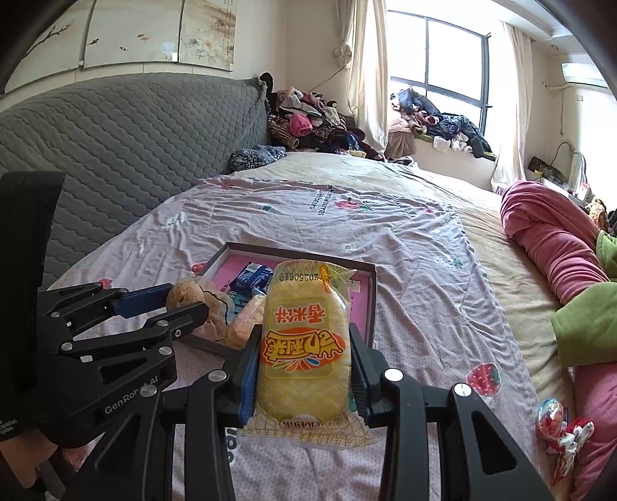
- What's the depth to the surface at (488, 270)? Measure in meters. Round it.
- 0.47 m
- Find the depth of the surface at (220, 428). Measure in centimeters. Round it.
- 6 cm
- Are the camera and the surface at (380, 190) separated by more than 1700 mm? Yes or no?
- No
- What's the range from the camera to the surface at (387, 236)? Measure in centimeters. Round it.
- 53 cm
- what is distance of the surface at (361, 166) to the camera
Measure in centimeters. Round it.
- 124 cm
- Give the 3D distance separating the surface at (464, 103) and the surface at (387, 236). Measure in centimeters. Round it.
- 328 cm
